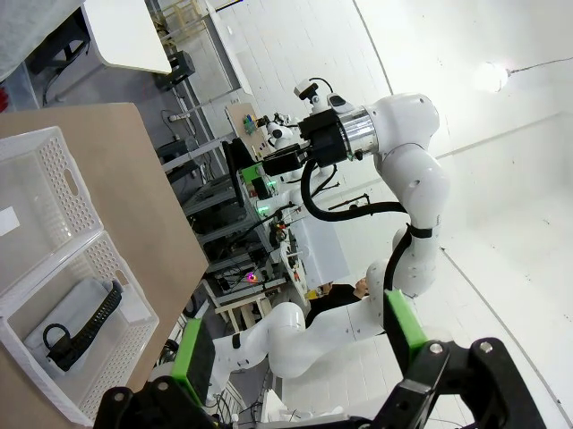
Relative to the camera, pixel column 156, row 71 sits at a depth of one hundred fourteen centimetres.
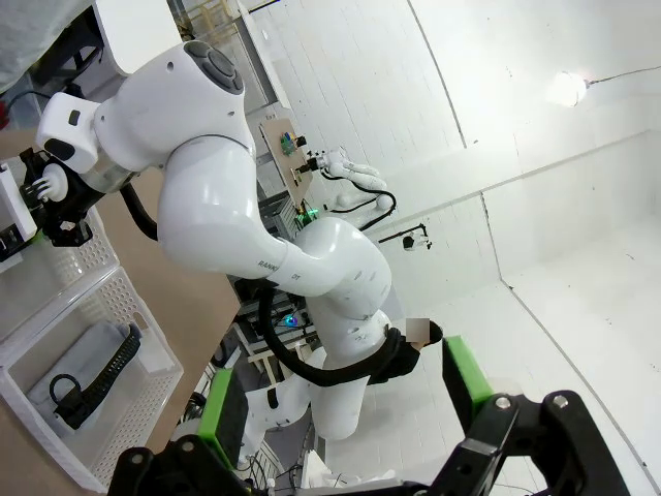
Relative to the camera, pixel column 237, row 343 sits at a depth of two hundred seventy-seven centimetres.
